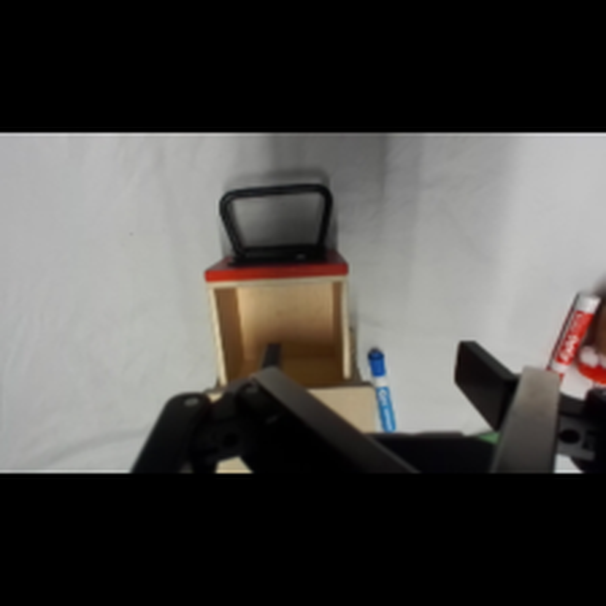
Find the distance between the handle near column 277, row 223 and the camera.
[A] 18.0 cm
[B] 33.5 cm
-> [B] 33.5 cm
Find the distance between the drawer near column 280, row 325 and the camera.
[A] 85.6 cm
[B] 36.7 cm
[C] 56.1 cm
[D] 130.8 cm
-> [B] 36.7 cm
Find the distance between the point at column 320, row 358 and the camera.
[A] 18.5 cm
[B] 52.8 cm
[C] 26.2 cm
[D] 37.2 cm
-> [D] 37.2 cm
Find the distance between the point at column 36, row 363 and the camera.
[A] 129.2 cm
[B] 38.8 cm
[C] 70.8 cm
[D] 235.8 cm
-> [B] 38.8 cm
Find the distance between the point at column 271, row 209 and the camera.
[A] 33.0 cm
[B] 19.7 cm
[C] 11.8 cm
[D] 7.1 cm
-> [A] 33.0 cm
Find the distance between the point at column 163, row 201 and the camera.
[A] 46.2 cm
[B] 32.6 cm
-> [B] 32.6 cm
